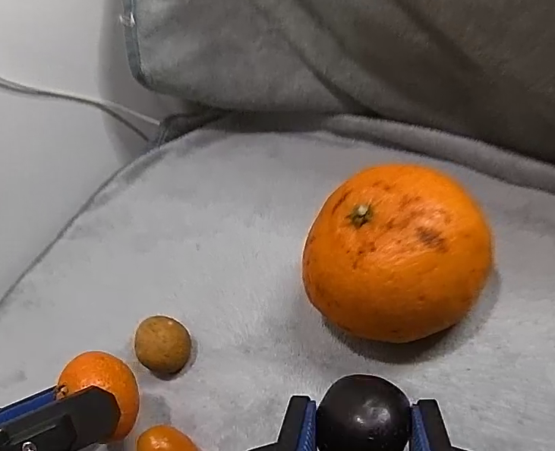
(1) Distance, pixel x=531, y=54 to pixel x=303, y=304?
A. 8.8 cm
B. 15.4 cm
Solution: B. 15.4 cm
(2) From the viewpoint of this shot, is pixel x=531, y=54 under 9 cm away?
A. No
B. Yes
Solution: A. No
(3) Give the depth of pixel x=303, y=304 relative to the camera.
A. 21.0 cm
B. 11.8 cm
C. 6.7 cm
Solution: A. 21.0 cm
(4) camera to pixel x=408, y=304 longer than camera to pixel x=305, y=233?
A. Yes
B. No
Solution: B. No
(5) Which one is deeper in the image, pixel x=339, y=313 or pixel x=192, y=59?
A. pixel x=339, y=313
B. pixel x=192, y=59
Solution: B. pixel x=192, y=59
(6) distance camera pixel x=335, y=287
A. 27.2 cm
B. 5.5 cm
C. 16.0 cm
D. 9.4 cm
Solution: C. 16.0 cm
